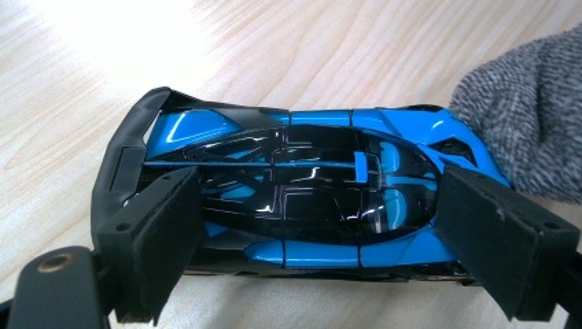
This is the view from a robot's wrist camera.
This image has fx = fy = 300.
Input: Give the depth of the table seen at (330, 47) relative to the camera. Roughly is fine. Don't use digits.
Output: One hundred seventy-seven millimetres.
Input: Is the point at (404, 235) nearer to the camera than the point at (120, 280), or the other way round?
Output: The point at (120, 280).
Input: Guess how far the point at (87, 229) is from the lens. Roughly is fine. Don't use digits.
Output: One hundred thirty-one millimetres.
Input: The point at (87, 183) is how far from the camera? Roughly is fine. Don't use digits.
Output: One hundred forty-two millimetres.
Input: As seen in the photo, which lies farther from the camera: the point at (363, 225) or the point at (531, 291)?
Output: The point at (363, 225).
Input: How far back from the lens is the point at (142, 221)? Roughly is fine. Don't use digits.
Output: Sixty-four millimetres.
